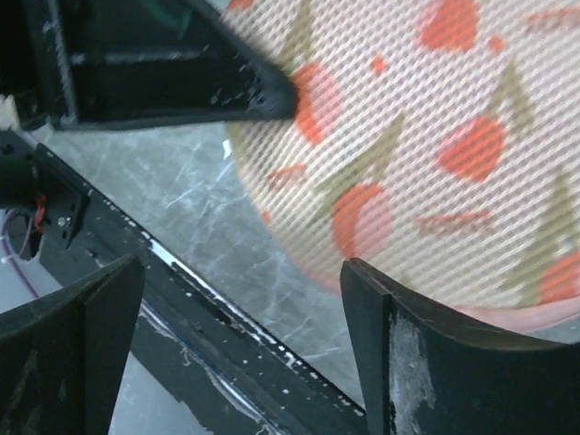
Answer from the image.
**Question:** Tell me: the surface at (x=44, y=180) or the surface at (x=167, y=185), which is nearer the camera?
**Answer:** The surface at (x=167, y=185) is closer to the camera.

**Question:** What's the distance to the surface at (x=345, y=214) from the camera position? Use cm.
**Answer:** The surface at (x=345, y=214) sits about 14.5 centimeters away.

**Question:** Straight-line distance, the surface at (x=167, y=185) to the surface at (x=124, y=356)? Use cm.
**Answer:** I get 25.7 centimeters.

